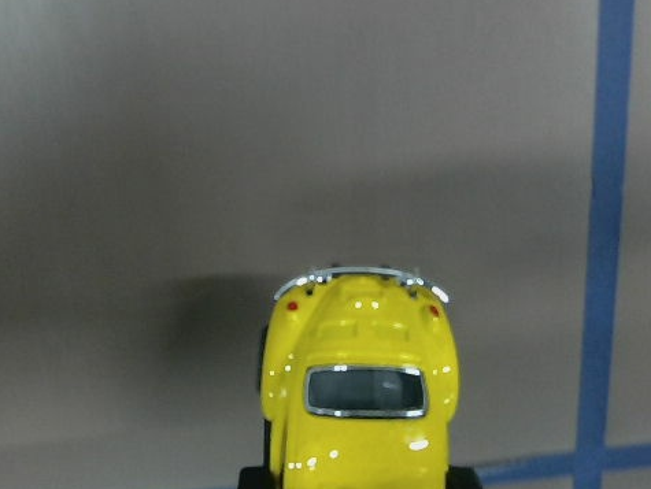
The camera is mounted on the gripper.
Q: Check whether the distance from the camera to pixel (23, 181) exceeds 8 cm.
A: Yes
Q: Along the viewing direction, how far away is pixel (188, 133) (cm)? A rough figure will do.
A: Roughly 18 cm
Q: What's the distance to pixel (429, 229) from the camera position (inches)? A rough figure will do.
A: Roughly 8 in
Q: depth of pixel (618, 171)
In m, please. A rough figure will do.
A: Roughly 0.19 m
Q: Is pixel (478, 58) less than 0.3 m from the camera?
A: Yes
